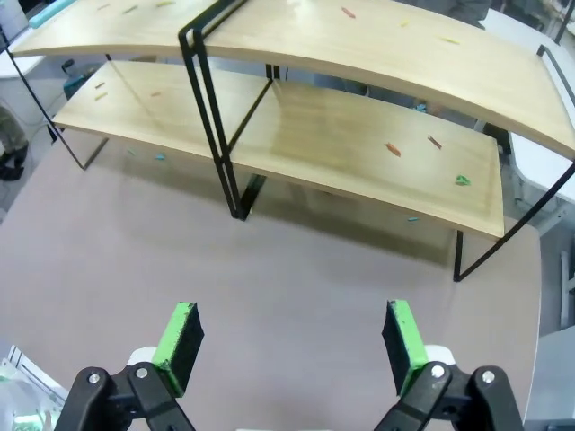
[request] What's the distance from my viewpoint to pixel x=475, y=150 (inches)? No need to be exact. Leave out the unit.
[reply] 18
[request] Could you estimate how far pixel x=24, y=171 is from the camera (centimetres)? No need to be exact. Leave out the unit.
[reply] 163
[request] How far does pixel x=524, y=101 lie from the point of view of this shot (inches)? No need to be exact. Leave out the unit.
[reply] 10
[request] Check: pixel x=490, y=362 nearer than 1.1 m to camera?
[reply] yes
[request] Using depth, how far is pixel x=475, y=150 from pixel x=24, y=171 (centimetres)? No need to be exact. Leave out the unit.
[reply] 237
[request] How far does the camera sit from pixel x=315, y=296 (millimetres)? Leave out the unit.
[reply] 508
